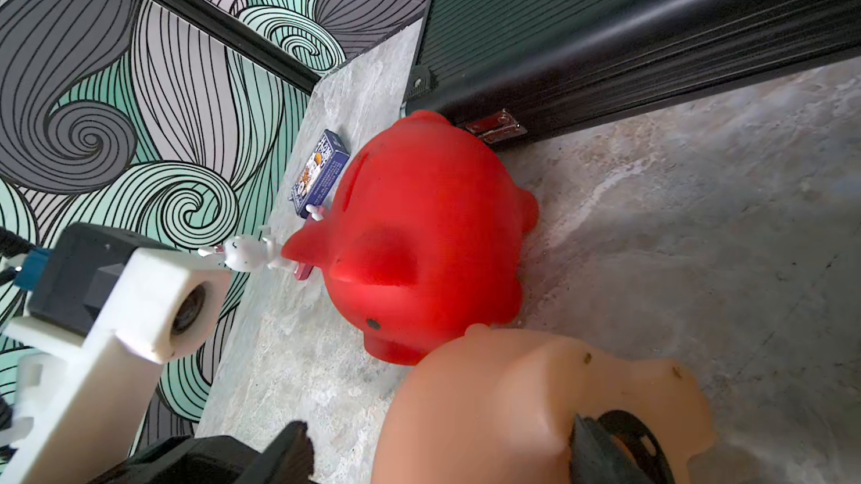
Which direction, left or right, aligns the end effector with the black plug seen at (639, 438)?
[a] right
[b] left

[a] right

